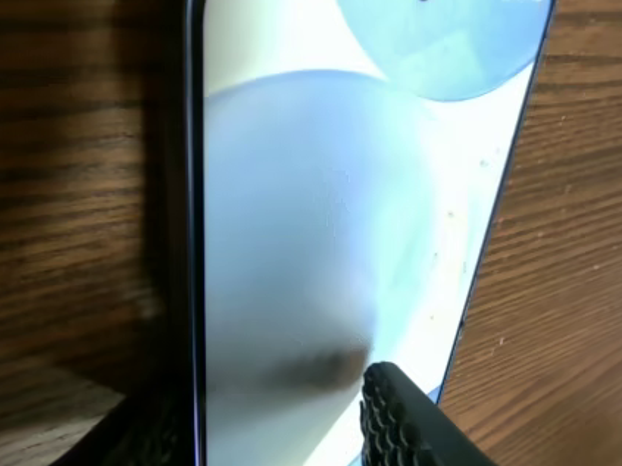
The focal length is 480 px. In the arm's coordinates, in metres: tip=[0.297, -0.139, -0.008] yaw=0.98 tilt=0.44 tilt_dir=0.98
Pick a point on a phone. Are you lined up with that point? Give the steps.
Phone: at (362, 56)
Spot straight below the gripper: (251, 390)
Error right in the image ≈ 0.016 m
Error up in the image ≈ 0.064 m
Image right, in the arm's axes = (cos(yaw), sin(yaw)) = (cos(0.98), sin(0.98)) = (0.557, 0.830)
Image up, in the arm's axes = (-sin(yaw), cos(yaw)) = (-0.830, 0.557)
Move = error right × image right + error up × image up = 0.016 × (0.557, 0.830) + 0.064 × (-0.830, 0.557) = (-0.044, 0.049) m
New position = tip + move = (0.297, -0.139) + (-0.044, 0.049) = (0.253, -0.090) m
Distance to move = √((-0.044)² + 0.049²) = 0.066 m
Lined up (within 0.02 m)? 0.066 ≥ 0.02, so no
